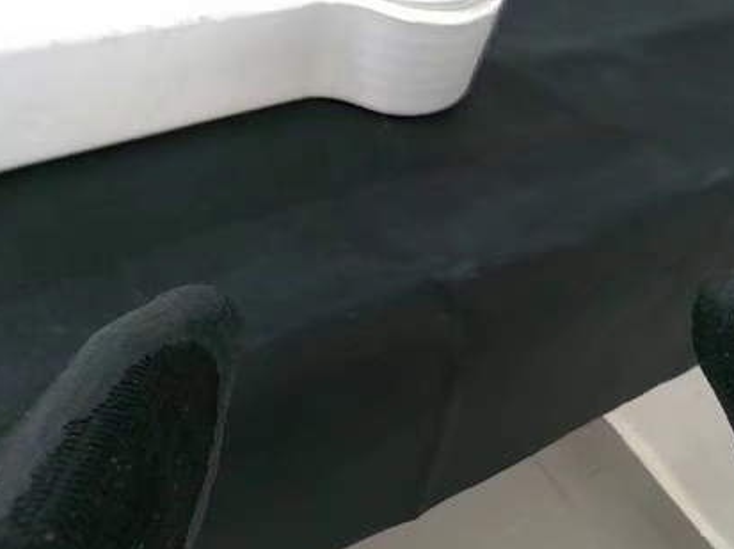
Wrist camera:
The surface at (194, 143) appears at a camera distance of 19.3 centimeters.
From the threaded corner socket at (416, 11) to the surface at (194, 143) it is 6.9 centimeters.
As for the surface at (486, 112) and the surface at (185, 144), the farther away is the surface at (486, 112).
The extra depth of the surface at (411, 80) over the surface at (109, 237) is 3.6 centimeters.
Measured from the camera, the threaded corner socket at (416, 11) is 18.9 centimeters away.
